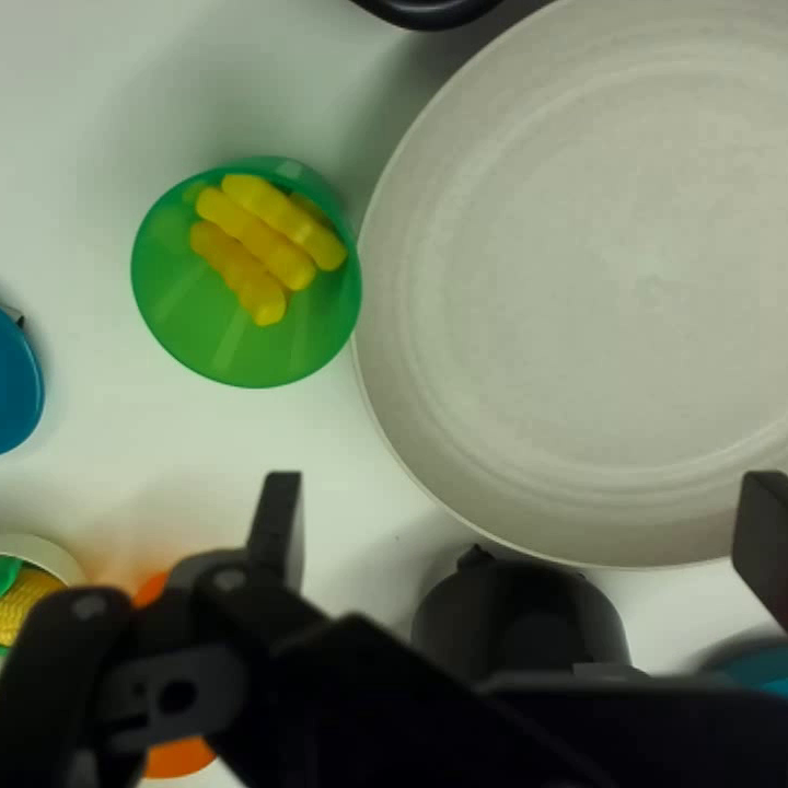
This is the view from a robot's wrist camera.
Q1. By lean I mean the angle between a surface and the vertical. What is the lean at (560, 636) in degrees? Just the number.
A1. 3

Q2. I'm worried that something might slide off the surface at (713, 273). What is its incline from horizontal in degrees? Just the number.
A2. 0

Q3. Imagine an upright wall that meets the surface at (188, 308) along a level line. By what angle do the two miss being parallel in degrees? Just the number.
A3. 36

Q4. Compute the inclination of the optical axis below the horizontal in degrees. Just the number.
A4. 61

